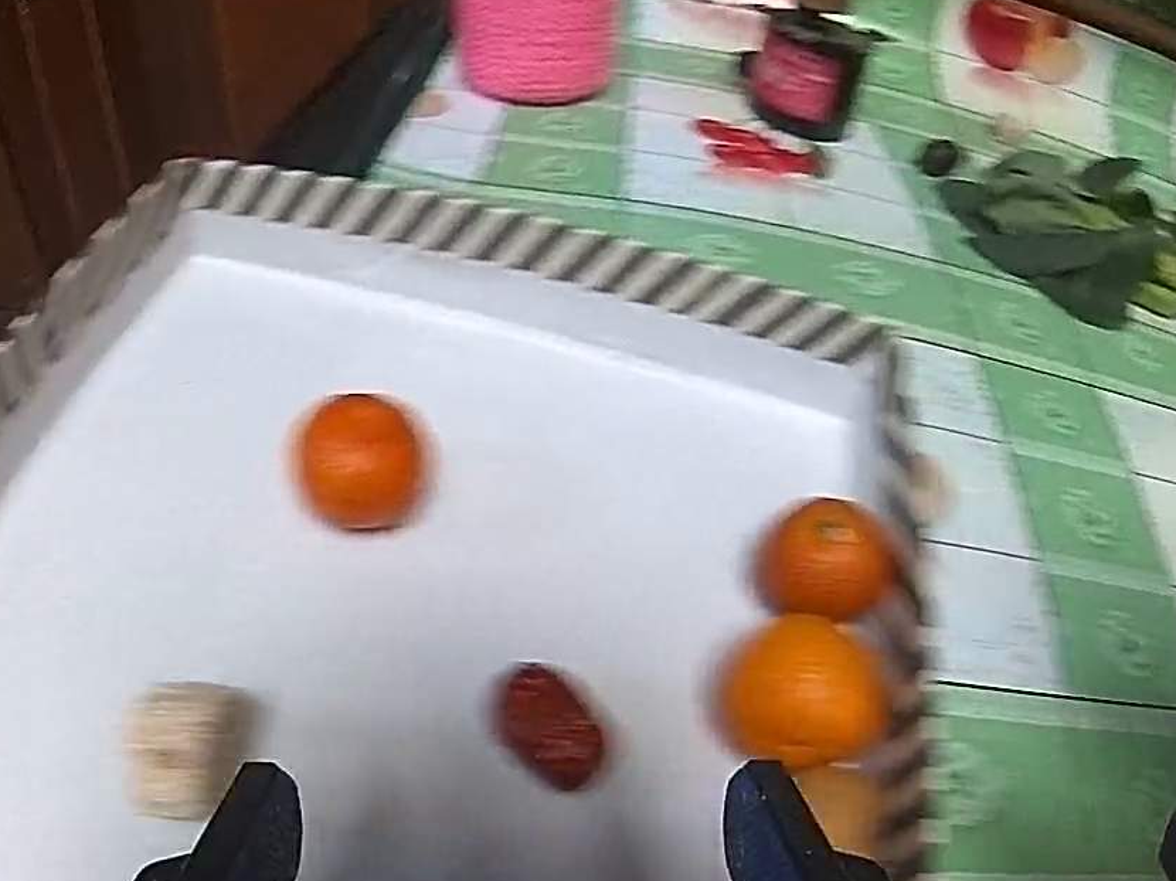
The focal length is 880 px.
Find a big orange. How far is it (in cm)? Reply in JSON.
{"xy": [801, 698], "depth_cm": 16.4}
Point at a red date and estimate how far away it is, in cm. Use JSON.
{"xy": [549, 731], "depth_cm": 17.0}
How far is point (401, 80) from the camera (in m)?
0.383
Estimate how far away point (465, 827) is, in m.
0.169
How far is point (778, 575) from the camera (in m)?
0.195
